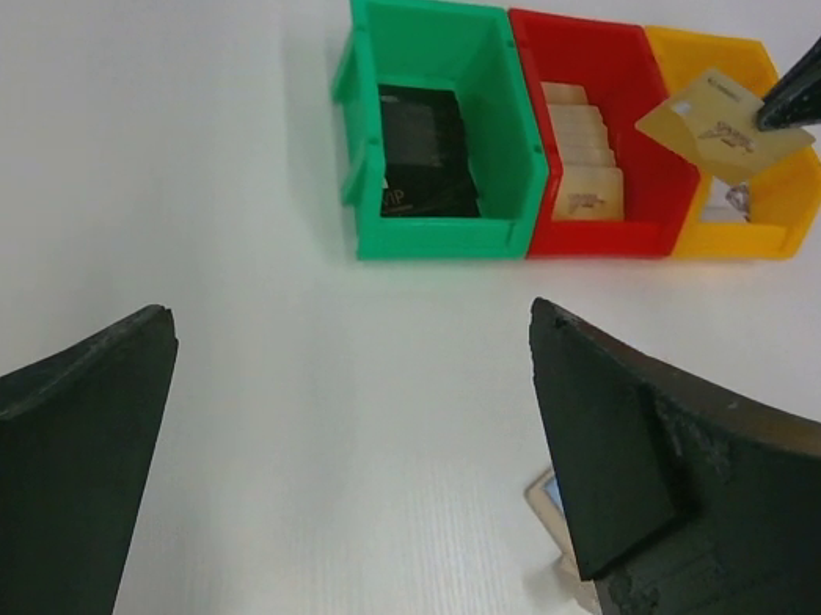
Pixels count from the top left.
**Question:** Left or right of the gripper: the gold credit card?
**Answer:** To center on the gold credit card, the arm must translate right.

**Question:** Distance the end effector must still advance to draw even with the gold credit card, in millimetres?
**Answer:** In the pointing direction, the distance still to close between the jaws and the gold credit card is 195 millimetres.

